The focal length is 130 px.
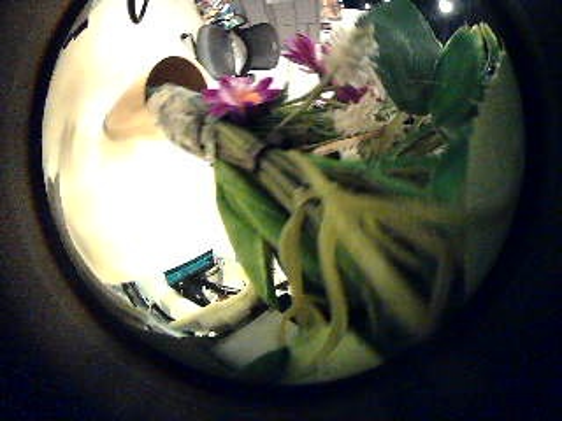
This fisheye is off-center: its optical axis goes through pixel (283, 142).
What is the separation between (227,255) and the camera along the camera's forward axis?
505 millimetres

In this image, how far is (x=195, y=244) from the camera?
1.217 feet

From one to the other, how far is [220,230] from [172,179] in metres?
0.378

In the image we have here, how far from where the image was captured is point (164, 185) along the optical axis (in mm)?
304

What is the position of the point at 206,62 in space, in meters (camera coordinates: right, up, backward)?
(-0.550, 0.573, -0.776)

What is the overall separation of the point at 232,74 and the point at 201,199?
41.80 inches

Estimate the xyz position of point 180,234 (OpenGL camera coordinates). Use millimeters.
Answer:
(-354, -317, -317)

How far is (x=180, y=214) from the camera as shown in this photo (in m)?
0.341

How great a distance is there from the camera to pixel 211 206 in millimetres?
510

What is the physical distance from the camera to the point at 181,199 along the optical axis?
0.363 metres

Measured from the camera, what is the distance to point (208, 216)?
1.564 ft

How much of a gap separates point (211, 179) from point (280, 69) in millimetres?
1964

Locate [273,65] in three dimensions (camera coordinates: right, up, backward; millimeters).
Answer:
(-95, 724, -1152)

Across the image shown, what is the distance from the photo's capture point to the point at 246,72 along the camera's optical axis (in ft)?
3.703

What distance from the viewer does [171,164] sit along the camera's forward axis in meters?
0.339
